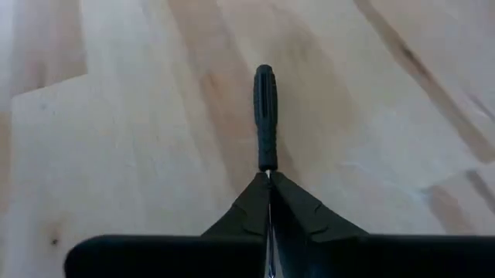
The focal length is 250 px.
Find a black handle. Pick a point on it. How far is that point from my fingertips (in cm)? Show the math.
Where the fingertips would meet: pixel (272, 184), depth ≈ 11.0 cm
Black handle: pixel (265, 85), depth ≈ 12.1 cm
Ahead = object depth - fingertip depth = 12.1 - 11.0 = 1.1 cm
Right of the fingertips ≈ -0.2 cm
Down from the fingertips ≈ -4.6 cm
Distance = sqrt(ahead^2 + right^2 + down^2) = sqrt(1.1^2 + (-0.2)^2 + (-4.6)^2) = 4.7 cm
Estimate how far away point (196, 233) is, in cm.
10.4
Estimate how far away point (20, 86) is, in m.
0.14
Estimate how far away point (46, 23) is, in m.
0.16
